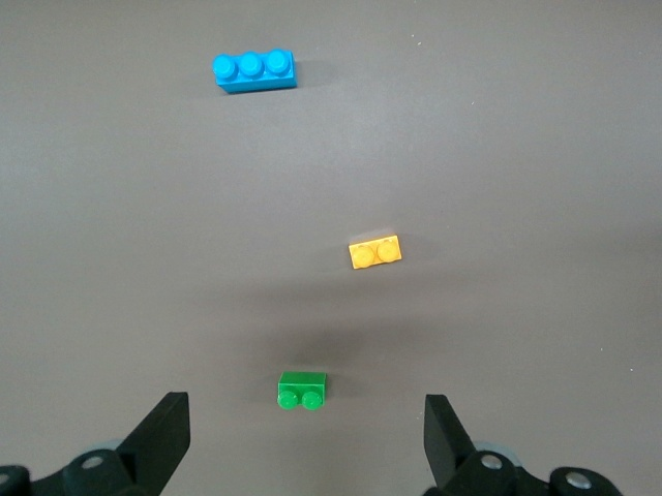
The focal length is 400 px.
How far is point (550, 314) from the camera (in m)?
0.55
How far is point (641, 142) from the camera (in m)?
0.51
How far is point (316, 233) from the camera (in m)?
0.54
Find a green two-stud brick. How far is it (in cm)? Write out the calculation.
Pixel: (300, 388)
Edges: (279, 389), (325, 391)
Apparent size = √((325 - 279)² + (391 - 389)²) = 46 px
Physical size ≈ 6.2 cm
Distance from the camera = focal length · physical size / apparent size = 400 · 6.2 / 46 = 53.9 cm
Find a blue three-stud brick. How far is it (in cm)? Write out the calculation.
Pixel: (251, 71)
Edges: (216, 74), (295, 67)
Apparent size = √((295 - 216)² + (74 - 67)²) = 79 px
Physical size ≈ 9.3 cm
Distance from the camera = focal length · physical size / apparent size = 400 · 9.3 / 79 = 47.1 cm
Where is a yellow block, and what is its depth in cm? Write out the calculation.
Pixel: (383, 250)
Edges: (351, 257), (398, 247)
Apparent size = √((398 - 351)² + (257 - 247)²) = 48 px
Physical size ≈ 5.9 cm
Distance from the camera = focal length · physical size / apparent size = 400 · 5.9 / 48 = 49.2 cm
